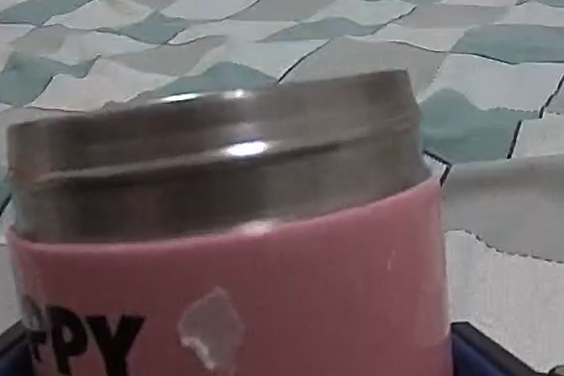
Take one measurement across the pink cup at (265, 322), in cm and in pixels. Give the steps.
Actual size: about 6.3 cm
Opposite edges: (34, 351), (445, 301)
Size in pixels = sqrt((445 - 34)^2 + (351 - 301)^2) = 414 px
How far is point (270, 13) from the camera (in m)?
0.765
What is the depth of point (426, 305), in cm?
10.3
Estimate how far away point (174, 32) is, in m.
0.750
